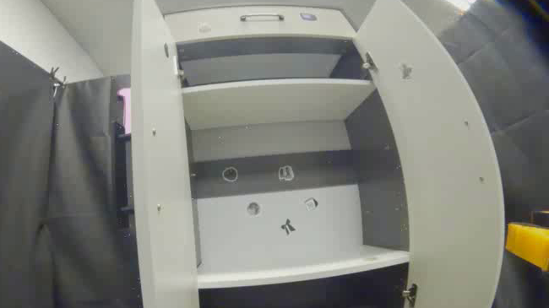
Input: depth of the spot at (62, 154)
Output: Approximately 0.942 metres.
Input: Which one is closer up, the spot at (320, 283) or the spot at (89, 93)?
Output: The spot at (320, 283).
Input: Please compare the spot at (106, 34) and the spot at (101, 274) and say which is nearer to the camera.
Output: The spot at (101, 274).
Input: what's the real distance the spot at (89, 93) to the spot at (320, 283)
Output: Approximately 1.395 metres.
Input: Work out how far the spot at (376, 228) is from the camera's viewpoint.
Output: Approximately 0.740 metres.
